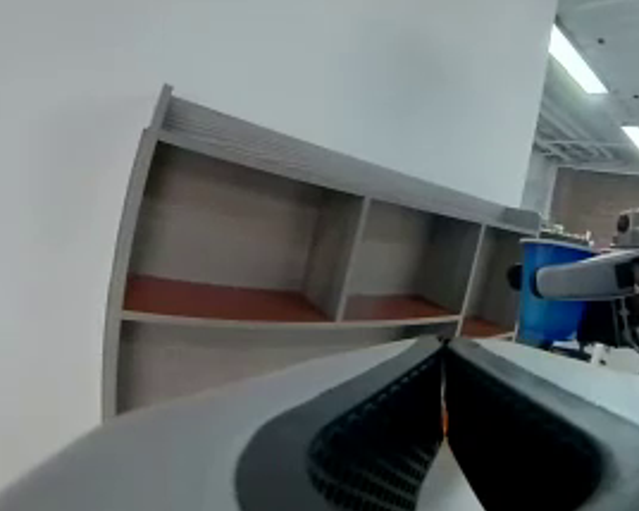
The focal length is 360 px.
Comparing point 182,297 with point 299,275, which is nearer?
point 182,297

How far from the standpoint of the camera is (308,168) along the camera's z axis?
0.622 m

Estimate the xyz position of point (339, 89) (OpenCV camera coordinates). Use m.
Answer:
(0.026, -0.301, 0.621)

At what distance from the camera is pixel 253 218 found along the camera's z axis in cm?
62.3

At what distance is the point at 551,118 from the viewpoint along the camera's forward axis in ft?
11.568

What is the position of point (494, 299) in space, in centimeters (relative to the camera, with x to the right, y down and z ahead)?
(47.3, 14.1, 93.6)

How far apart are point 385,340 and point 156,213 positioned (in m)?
0.535

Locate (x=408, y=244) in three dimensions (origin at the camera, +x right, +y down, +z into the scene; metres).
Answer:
(0.194, -0.020, 0.789)

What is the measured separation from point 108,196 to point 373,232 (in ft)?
1.532

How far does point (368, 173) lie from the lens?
0.679m

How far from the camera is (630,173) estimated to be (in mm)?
3746

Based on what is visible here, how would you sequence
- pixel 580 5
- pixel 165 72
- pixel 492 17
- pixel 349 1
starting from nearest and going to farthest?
1. pixel 165 72
2. pixel 349 1
3. pixel 492 17
4. pixel 580 5

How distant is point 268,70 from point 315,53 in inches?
3.73

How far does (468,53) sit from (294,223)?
1.934 ft

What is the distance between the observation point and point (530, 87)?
2.875 ft

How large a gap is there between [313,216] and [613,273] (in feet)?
1.713

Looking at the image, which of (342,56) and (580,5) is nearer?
(342,56)

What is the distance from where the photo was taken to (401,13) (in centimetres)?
62.4

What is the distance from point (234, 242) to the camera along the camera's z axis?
62.1 centimetres

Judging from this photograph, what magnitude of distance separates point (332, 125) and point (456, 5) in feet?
1.490

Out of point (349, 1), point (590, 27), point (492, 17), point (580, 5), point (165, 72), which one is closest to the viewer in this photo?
point (165, 72)

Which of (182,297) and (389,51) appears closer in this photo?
(182,297)

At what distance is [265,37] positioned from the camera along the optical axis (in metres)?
0.539
